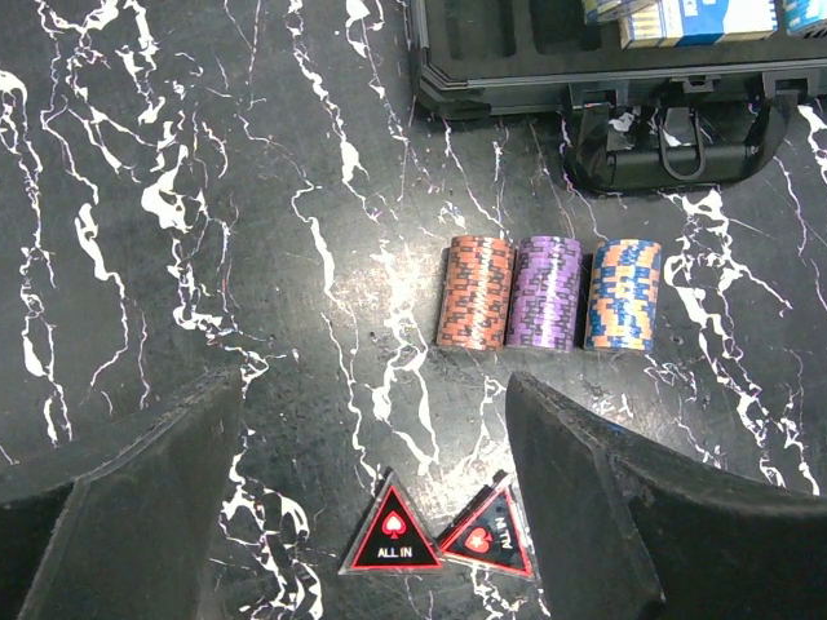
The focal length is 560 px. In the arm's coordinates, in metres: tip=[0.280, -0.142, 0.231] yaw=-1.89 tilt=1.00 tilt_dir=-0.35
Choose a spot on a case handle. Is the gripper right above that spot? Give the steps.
Case handle: at (729, 165)
Spot straight below the gripper: (361, 383)
Gap right in the picture ~ 0.240 m
Gap up in the picture ~ 0.141 m
Picture right, in the arm's axes = (cos(yaw), sin(yaw)) = (cos(-1.89), sin(-1.89)) = (-0.314, -0.949)
Picture up, in the arm's axes = (-sin(yaw), cos(yaw)) = (0.949, -0.314)
Move = gap right * picture right + gap up * picture up = 0.240 * (-0.314, -0.949) + 0.141 * (0.949, -0.314) = (0.058, -0.272) m
Goal = tip + move = (0.280, -0.142) + (0.058, -0.272) = (0.338, -0.414) m
Distance to move = sqrt(0.058**2 + (-0.272)**2) = 0.278 m
Lined up (within 0.02 m)? 0.278 >= 0.02, so no
